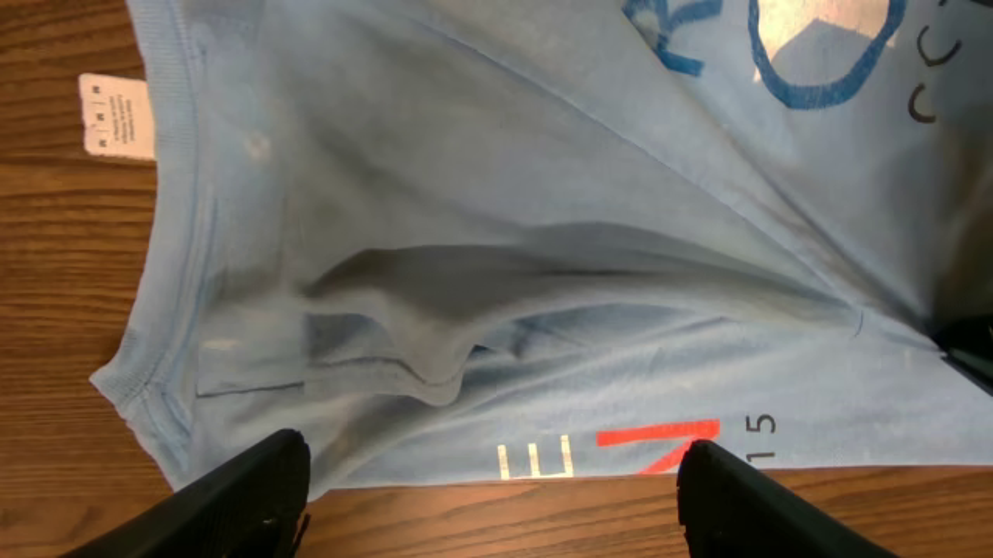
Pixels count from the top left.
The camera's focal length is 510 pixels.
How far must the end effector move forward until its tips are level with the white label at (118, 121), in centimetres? Around 10.5 cm to go.
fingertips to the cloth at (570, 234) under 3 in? No
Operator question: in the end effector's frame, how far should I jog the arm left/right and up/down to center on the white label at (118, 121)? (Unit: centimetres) Move the gripper 12.9 cm left and 4.6 cm up.
